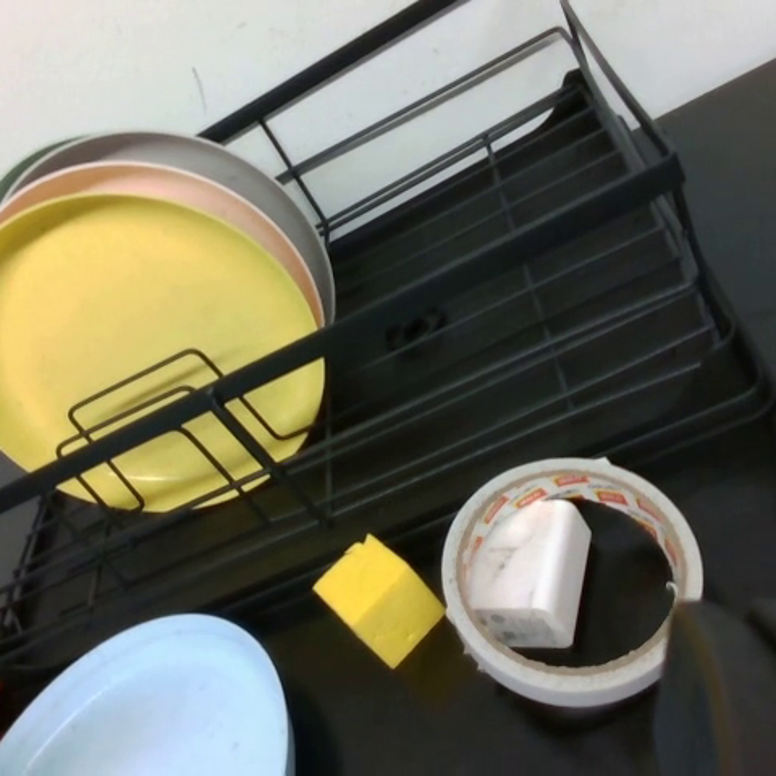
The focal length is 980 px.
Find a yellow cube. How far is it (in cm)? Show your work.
Pixel: (369, 589)
Endpoints: (341, 559), (421, 639)
Apparent size = √((421 - 341)² + (639 - 559)²) = 113 px
Physical size ≈ 4.9 cm
Depth = focal length × physical size / apparent size = 980 × 4.9 / 113 = 42.5 cm
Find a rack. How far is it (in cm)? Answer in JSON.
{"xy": [534, 311], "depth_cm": 54.2}
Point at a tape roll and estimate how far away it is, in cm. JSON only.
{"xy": [560, 477], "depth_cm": 40.3}
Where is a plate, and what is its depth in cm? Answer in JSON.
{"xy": [96, 286], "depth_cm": 49.8}
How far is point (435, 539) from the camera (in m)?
0.462
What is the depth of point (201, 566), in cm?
53.3
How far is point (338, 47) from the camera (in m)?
0.627
